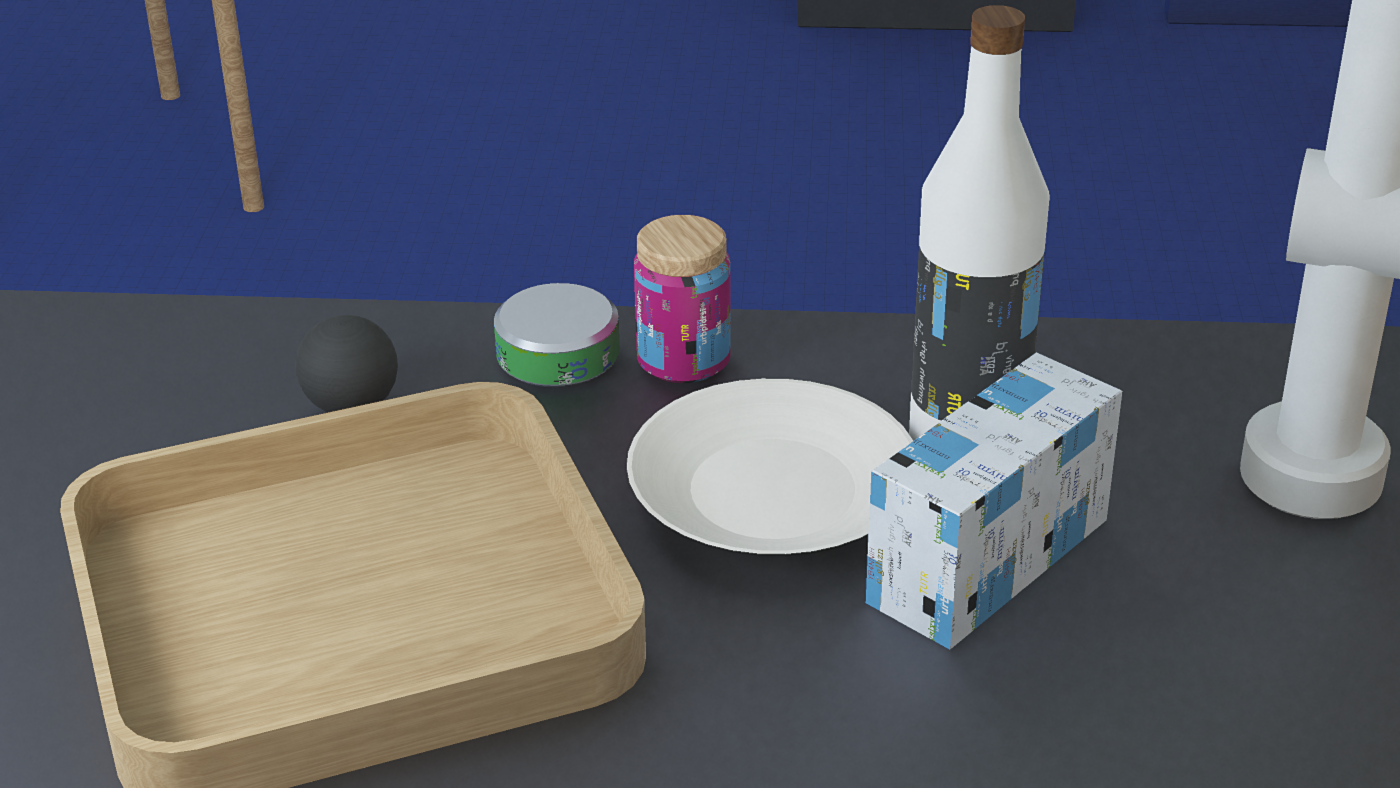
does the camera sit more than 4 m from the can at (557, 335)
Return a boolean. False
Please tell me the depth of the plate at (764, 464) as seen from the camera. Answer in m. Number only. 1.4
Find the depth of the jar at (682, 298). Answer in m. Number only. 1.4
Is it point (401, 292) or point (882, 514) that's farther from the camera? point (401, 292)
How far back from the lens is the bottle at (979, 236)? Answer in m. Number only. 1.3
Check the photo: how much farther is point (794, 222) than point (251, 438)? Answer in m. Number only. 1.5
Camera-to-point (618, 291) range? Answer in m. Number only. 2.7
